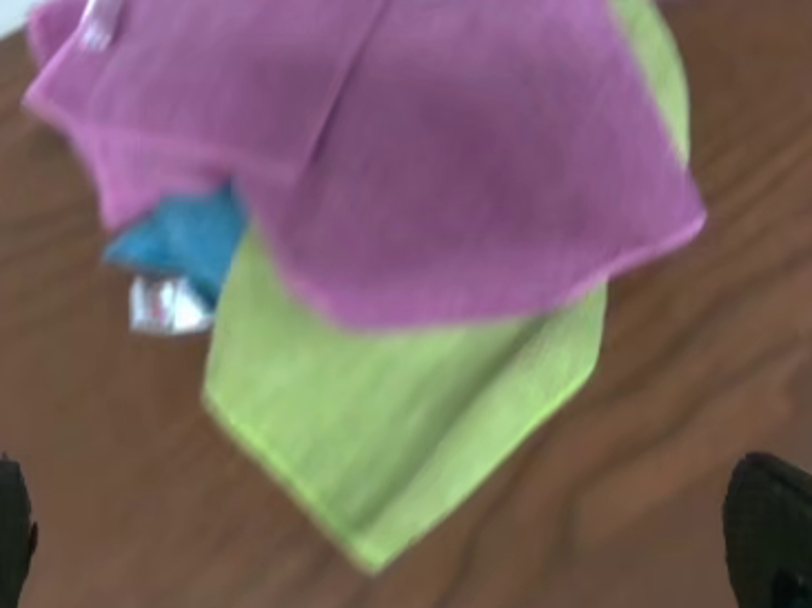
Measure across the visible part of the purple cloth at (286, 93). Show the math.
True span ≈ 23.9 cm
Edge pixels: (29, 93), (648, 93)
Span in the image = 648 − 29 = 619 px
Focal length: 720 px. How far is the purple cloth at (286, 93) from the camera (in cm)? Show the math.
Distance = focal length × true span / span in the image = 720 × 23.9 / 619 = 27.8 cm
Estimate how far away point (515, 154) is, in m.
0.252
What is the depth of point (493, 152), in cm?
25.2
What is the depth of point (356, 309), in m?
0.257
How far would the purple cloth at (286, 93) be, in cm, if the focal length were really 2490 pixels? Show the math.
Distance = focal length × true span / span in the image = 2490 × 23.9 / 619 = 96.1 cm
